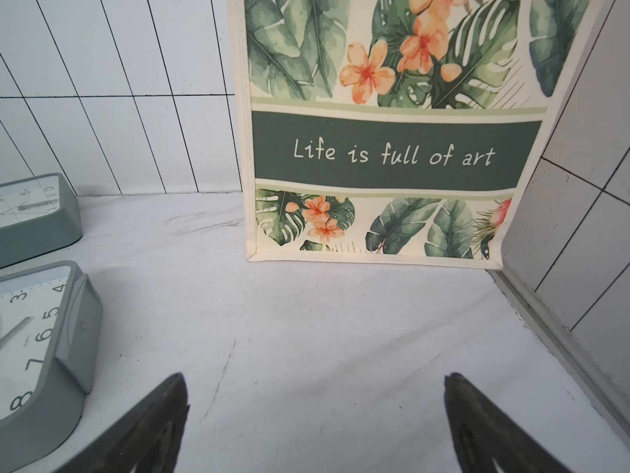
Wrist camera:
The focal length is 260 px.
Relative to the camera, the spot at (x=293, y=418) sits at a depth of 0.19 m.
Relative to the camera, the spot at (x=220, y=97) sits at a depth of 0.39 m.
Relative to the camera, the spot at (x=548, y=314) sits at a depth of 0.28 m.
Relative to the camera, the spot at (x=511, y=47) sits at a depth of 0.21 m.
Relative to the camera, the spot at (x=48, y=220) sits at a depth of 0.31 m.
Relative to the camera, the spot at (x=600, y=207) sits at a depth of 0.24 m.
